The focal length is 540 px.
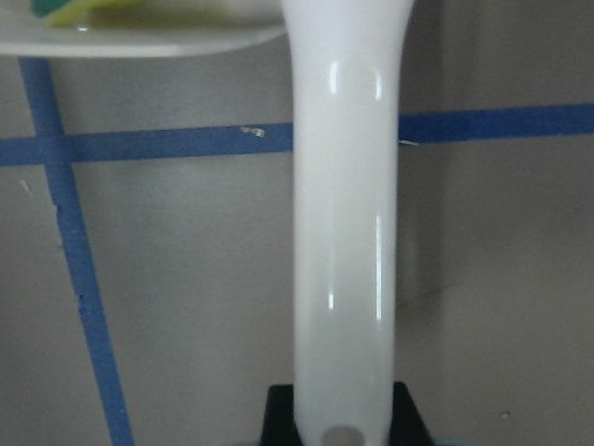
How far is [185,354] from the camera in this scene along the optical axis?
0.22 metres

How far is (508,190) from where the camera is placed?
0.18 meters

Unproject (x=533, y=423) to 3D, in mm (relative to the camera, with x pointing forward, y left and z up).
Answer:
(221, -96, -81)

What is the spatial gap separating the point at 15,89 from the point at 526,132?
0.554 feet

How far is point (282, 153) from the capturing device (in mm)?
184

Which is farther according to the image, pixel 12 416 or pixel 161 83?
pixel 12 416

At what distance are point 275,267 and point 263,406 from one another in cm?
6.5

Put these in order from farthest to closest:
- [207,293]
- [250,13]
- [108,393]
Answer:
[108,393] → [207,293] → [250,13]

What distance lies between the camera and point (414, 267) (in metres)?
0.20

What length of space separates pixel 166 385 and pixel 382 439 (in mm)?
122

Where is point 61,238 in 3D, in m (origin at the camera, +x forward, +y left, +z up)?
(0.200, 0.087, -0.006)

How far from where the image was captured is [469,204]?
187 mm

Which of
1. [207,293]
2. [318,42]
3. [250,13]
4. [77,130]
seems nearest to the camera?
[318,42]

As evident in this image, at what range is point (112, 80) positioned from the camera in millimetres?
176

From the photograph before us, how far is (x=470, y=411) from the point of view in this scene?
0.722ft

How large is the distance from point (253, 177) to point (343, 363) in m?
0.08

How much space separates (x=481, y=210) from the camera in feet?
0.62

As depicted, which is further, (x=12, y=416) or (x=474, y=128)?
(x=12, y=416)

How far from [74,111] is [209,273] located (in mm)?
73

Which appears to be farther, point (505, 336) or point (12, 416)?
point (12, 416)

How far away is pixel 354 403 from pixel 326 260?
0.03 meters

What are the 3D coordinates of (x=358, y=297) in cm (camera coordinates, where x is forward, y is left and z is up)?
(12.1, -1.4, -1.7)

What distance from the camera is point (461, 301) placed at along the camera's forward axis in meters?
0.20
